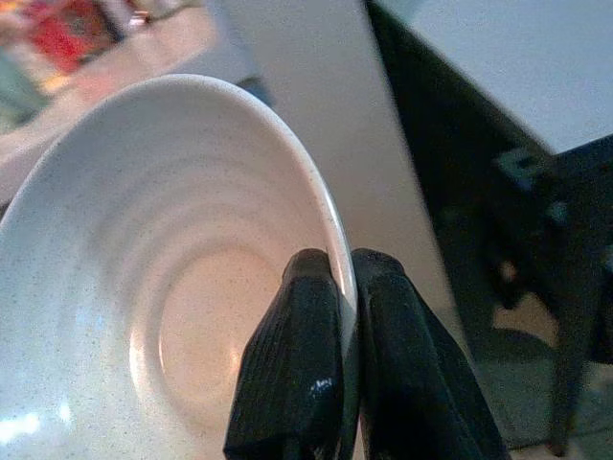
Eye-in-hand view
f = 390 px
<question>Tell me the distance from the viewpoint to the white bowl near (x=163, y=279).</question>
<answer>about 15.7 cm</answer>
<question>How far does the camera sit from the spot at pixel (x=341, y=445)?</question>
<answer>about 6.4 cm</answer>
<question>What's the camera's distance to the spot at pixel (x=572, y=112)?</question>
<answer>about 21.5 cm</answer>
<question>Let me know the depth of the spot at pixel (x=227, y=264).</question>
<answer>about 14.4 cm</answer>
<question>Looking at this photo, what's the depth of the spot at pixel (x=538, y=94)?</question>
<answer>about 23.7 cm</answer>
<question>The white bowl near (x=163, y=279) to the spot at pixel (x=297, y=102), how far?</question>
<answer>about 21.8 cm</answer>
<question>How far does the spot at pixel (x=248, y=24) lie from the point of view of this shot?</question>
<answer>about 28.3 cm</answer>
